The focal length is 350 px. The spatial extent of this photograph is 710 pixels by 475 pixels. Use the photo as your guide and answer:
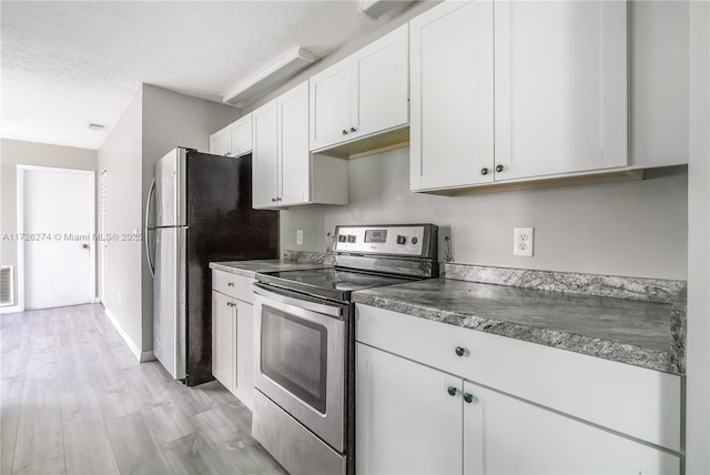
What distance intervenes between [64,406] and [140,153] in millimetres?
2043

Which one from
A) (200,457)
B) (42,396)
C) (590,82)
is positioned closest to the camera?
(590,82)

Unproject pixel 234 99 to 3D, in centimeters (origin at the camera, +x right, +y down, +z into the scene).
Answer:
(-115, -132, 338)

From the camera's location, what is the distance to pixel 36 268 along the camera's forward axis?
200 inches

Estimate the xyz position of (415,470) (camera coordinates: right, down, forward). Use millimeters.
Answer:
(203, 782, 1189)

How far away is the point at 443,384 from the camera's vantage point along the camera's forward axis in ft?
3.61

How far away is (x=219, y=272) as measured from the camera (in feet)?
8.30

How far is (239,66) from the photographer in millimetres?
2824

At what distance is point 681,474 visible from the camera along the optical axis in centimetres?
71

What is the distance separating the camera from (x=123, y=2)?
2025 millimetres

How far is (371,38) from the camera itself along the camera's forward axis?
2.33 m

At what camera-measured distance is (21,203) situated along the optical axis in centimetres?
489

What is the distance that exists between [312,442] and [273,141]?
6.30ft

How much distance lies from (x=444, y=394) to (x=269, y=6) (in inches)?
87.6

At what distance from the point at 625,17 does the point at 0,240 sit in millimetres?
6719

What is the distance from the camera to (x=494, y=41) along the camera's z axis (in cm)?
132

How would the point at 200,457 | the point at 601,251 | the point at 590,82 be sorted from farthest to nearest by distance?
1. the point at 200,457
2. the point at 601,251
3. the point at 590,82

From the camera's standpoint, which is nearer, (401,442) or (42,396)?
(401,442)

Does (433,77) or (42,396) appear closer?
(433,77)

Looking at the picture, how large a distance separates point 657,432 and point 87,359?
3.96m

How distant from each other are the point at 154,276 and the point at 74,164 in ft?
12.1

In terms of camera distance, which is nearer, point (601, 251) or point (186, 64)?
point (601, 251)

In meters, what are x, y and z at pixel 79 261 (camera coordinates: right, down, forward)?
(-4.25, 0.37, 5.46)
